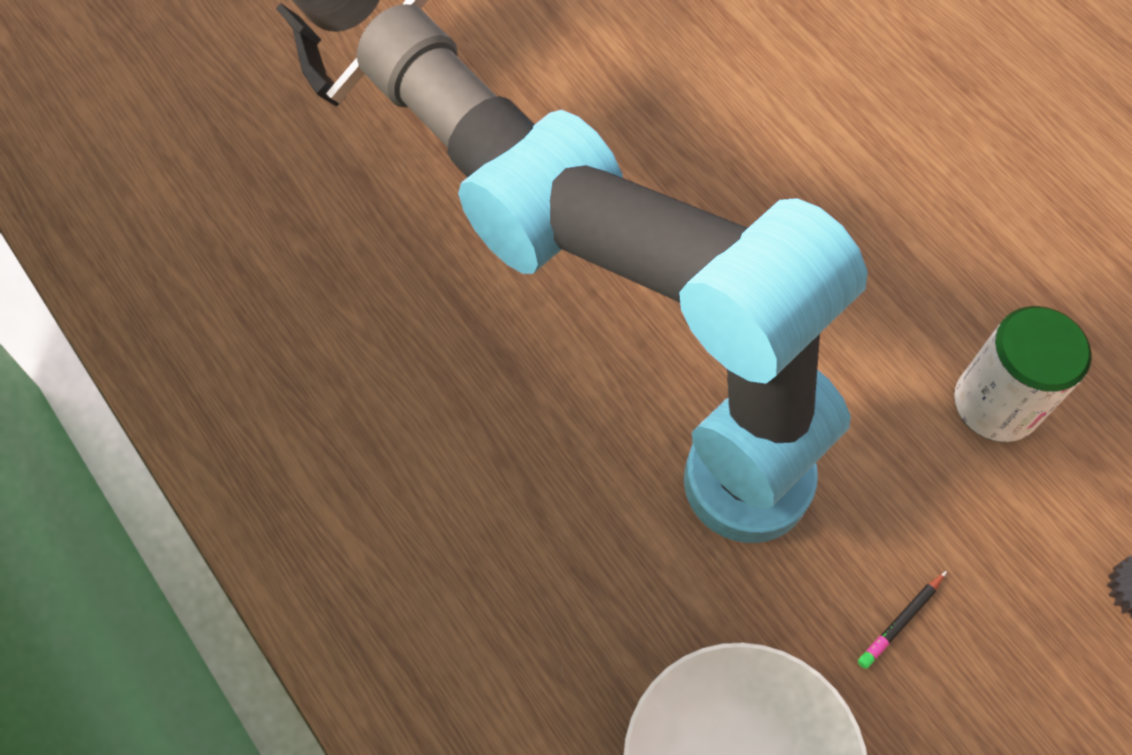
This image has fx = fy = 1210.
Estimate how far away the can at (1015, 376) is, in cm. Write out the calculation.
Real span ≈ 12.3 cm
Endpoints: (968, 426), (1071, 319)
Span in pixels = √((1071 − 968)² + (426 − 319)²) = 149 px
Distance from the camera = focal length × real span / span in pixels = 1210 × 12.3 / 149 = 99.9 cm
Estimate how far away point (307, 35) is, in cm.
94.0
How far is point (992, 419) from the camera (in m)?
0.99
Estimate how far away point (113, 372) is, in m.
1.03
